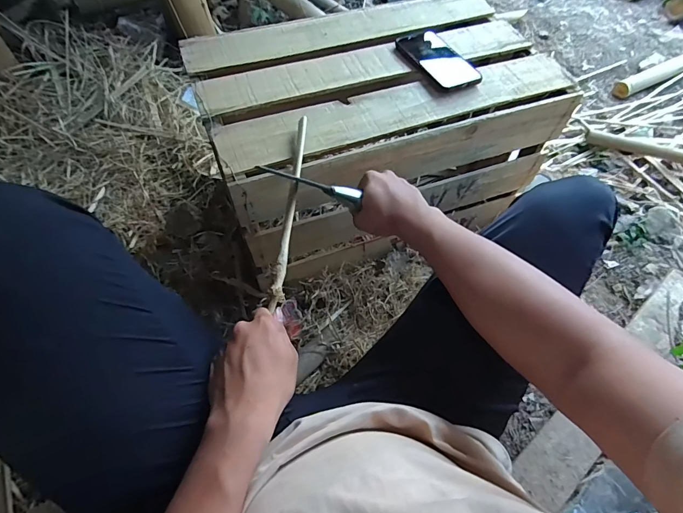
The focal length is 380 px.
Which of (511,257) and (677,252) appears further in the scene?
(677,252)

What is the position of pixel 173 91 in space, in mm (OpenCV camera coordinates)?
(-471, -465, 1102)

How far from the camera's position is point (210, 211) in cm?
92.5

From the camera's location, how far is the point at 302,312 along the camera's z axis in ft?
2.498

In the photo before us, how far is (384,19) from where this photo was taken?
73.7 cm

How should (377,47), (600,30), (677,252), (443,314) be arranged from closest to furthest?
(443,314) → (377,47) → (677,252) → (600,30)

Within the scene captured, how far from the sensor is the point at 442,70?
0.625m

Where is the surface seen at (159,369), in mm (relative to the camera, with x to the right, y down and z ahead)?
(-156, 97, 333)

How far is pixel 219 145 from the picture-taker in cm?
54.5

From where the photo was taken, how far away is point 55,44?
1.108 meters

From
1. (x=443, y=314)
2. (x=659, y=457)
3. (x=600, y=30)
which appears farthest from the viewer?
(x=600, y=30)

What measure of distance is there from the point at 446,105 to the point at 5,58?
117.2 centimetres

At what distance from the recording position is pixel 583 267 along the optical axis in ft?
1.375

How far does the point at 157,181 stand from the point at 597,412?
100.0 centimetres

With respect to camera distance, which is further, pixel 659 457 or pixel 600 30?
pixel 600 30

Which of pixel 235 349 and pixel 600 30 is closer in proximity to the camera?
pixel 235 349

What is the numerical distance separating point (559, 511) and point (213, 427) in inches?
22.29

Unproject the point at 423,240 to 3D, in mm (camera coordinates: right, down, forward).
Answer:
(92, -18, 428)

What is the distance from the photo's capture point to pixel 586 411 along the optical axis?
276 mm

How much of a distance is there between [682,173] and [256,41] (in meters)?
1.099

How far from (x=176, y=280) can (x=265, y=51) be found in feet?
1.606

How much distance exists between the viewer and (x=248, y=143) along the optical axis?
1.799 ft

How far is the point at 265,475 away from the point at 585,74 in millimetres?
1534
